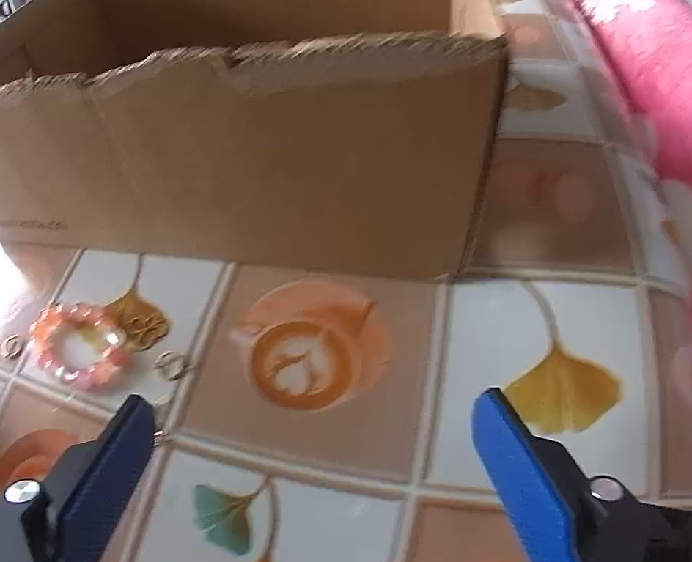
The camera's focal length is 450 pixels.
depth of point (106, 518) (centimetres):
7.2
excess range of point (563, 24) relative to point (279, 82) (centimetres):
21.0
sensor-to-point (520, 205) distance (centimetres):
21.5
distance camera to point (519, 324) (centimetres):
18.0
